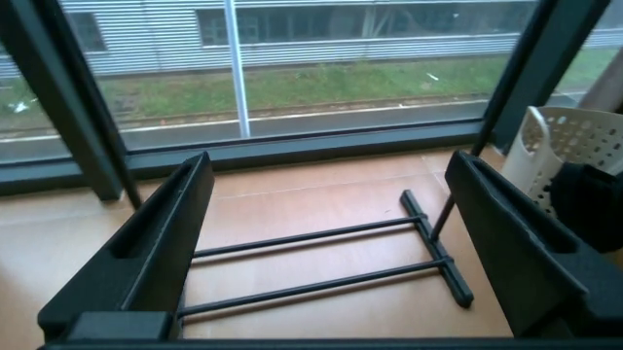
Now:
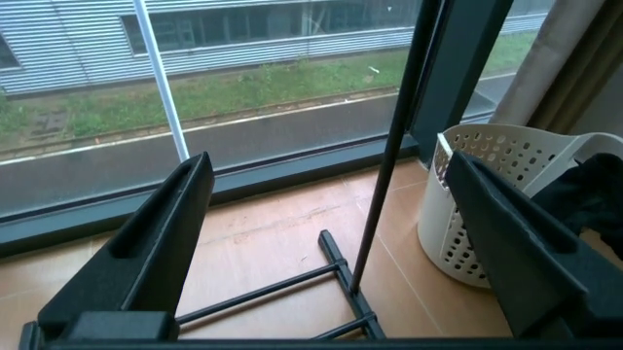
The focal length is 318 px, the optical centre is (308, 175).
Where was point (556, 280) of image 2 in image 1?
on the gripper
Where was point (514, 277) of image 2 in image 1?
on the gripper
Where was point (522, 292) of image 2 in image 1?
on the gripper
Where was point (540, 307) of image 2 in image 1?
on the gripper
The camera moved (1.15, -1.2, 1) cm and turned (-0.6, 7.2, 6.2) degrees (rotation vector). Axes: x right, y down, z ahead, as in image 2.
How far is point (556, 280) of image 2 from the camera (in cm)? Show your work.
Same point in image 1: it moves with the camera, so can't triangulate
Estimated depth ≈ 10.2 cm
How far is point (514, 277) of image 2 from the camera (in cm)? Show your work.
Same point in image 1: it moves with the camera, so can't triangulate
Estimated depth ≈ 11.9 cm
